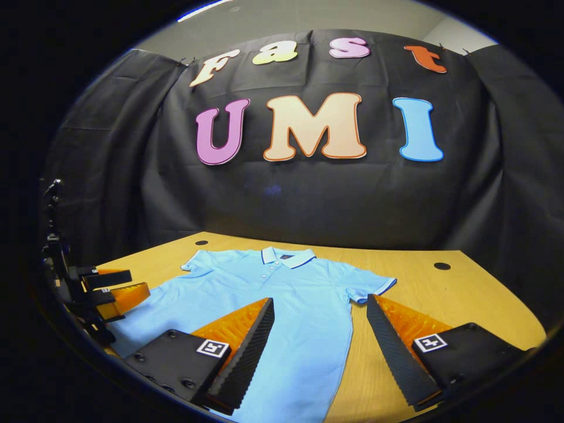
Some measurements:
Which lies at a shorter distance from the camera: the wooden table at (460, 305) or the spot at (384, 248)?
The wooden table at (460, 305)
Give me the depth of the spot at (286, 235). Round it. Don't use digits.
Seventy centimetres
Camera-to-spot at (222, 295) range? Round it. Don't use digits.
Thirty-five centimetres
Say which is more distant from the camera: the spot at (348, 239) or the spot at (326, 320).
The spot at (348, 239)
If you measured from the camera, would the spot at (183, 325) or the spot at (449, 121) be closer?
The spot at (183, 325)
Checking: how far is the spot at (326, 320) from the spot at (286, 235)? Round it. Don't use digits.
Forty-six centimetres
